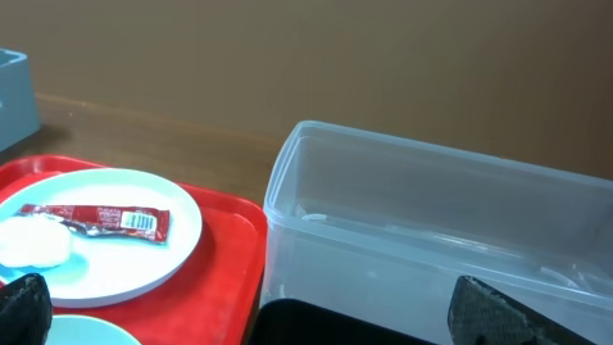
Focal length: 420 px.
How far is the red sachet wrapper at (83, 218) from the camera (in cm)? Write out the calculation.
True size ≈ 13.7 cm
Opposite edges: (18, 212), (168, 227)
Apparent size = √((168 - 18)² + (227 - 212)²) = 151 px
Distance = focal length × true size / apparent size = 420 × 13.7 / 151 = 38.1 cm
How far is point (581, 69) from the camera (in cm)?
50.6
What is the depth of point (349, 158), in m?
0.420
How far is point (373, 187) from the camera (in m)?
0.430
